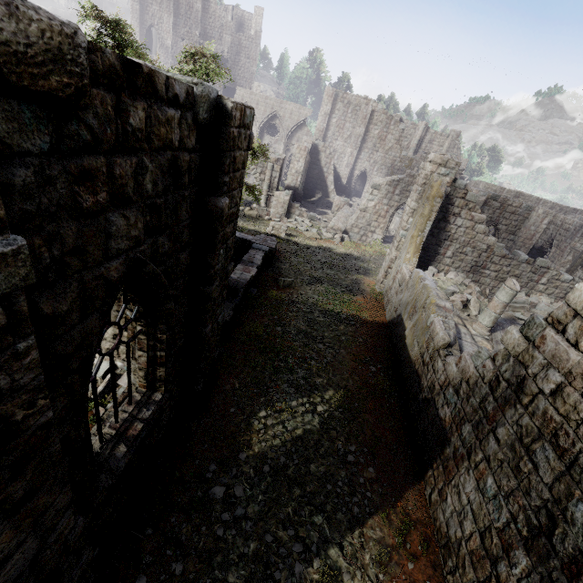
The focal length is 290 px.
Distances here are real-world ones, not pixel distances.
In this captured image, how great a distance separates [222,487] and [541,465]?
536 centimetres

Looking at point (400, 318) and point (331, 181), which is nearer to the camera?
point (400, 318)

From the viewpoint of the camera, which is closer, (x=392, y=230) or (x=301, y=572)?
(x=301, y=572)

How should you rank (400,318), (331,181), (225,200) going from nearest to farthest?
(225,200), (400,318), (331,181)

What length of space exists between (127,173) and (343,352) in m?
9.35

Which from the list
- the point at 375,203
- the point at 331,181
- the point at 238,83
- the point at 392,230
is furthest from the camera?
the point at 238,83

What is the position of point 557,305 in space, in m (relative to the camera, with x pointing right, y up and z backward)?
(12.73, -0.68, -13.98)

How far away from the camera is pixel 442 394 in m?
7.19

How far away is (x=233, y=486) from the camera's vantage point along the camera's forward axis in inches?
230

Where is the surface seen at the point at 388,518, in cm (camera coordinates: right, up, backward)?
(200, -470, -602)

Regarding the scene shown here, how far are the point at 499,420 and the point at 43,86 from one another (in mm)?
7158

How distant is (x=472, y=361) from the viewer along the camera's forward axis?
254 inches

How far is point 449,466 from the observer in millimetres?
6145

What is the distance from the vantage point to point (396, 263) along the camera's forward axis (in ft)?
50.1

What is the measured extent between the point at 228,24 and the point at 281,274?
182ft

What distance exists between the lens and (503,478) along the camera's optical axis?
4.77 m

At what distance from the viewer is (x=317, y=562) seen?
507 cm

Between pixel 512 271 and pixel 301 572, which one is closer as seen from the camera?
pixel 301 572

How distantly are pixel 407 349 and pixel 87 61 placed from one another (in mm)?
10360

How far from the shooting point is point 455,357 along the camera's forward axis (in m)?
7.54

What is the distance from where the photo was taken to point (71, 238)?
2.31 m

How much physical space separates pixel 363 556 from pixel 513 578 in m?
2.33

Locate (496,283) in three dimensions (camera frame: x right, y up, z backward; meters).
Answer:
(10.99, 0.42, -15.66)
